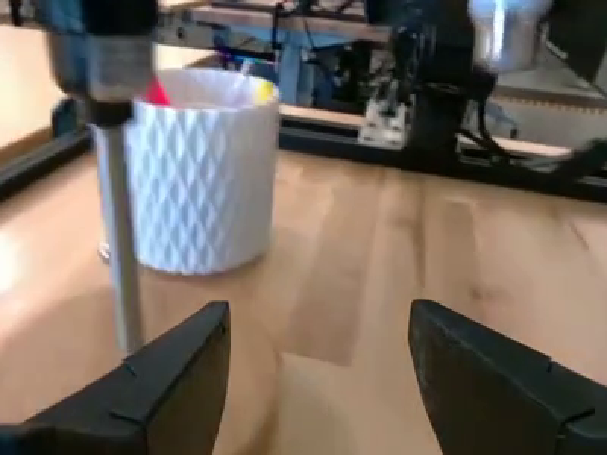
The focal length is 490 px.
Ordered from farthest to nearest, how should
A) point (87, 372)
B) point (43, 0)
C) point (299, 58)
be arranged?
point (299, 58) → point (87, 372) → point (43, 0)

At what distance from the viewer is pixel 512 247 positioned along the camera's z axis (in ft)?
1.410

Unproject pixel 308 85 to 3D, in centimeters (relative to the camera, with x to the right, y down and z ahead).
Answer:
(1.9, -60.2, 210.5)

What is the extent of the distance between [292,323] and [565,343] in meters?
0.180

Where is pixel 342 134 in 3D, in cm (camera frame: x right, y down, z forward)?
(4.6, -11.4, 60.6)

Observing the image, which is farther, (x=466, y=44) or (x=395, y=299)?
(x=466, y=44)

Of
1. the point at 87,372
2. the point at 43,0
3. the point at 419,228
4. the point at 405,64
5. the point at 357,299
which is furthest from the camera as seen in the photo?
the point at 405,64

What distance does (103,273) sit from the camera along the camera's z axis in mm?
343

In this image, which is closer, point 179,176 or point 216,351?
point 216,351

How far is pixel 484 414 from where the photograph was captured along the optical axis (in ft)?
0.251

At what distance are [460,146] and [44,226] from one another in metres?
0.432

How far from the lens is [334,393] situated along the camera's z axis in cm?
27.0

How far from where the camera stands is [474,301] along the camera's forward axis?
0.356m

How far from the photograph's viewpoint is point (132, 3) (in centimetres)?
14.6

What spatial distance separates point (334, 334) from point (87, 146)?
1.216ft

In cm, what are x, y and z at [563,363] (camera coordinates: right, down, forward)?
(16.2, 8.5, 31.0)

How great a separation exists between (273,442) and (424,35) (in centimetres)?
42.3

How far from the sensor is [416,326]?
0.339 ft

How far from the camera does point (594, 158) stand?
516 millimetres

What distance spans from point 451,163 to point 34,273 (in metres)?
0.421

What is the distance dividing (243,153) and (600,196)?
1.339 feet

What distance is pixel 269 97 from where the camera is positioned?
0.341 metres

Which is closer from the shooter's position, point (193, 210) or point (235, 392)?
point (235, 392)
